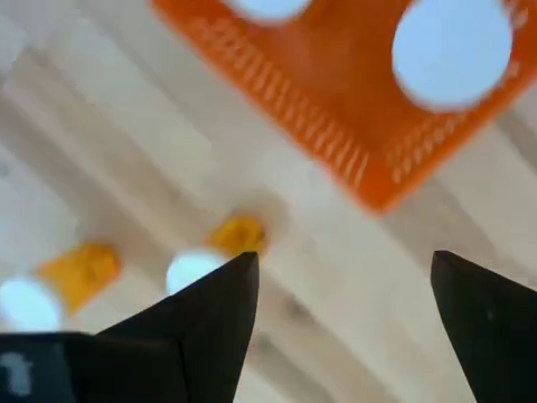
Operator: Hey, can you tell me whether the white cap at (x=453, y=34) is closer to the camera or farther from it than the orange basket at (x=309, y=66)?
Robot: closer
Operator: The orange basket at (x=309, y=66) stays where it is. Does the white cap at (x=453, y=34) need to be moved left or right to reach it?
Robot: left
